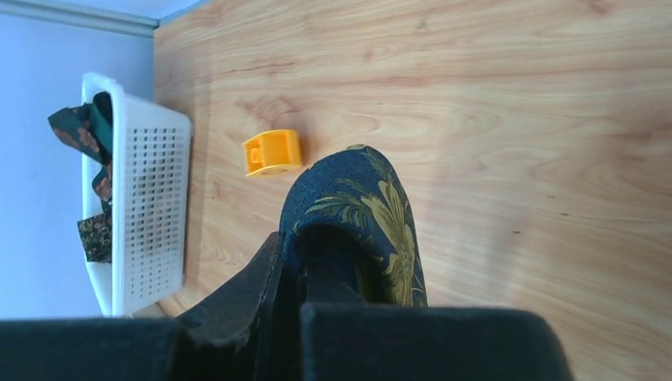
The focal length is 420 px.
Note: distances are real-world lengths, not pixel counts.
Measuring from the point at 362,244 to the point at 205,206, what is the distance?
480mm

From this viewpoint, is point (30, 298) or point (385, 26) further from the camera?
point (30, 298)

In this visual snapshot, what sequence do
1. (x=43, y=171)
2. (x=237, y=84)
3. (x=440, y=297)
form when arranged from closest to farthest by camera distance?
(x=440, y=297), (x=237, y=84), (x=43, y=171)

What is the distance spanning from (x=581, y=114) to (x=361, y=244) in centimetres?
14.4

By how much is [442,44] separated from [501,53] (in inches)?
1.62

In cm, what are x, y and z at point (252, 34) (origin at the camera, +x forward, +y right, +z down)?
(44.4, -9.1, -16.8)

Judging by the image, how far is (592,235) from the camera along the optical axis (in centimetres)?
20.3

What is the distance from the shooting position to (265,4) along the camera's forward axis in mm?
419

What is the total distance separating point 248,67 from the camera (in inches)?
17.81

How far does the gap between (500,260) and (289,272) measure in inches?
6.73

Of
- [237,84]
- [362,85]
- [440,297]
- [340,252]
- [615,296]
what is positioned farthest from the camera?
[237,84]

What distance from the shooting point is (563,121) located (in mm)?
210

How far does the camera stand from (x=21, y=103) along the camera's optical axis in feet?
2.169

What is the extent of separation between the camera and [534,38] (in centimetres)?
21.8

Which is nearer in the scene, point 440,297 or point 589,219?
point 589,219

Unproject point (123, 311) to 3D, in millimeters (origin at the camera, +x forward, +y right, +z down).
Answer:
(551, -292, 166)

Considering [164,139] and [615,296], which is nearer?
[615,296]

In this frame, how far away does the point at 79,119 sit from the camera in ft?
1.857

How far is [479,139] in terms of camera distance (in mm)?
245

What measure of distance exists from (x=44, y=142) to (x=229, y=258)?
0.447 m

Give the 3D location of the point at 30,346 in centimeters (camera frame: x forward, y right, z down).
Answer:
(3.1, -2.4, 1.2)

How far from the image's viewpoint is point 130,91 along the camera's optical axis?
0.763 metres

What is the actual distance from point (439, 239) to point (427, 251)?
0.040 ft
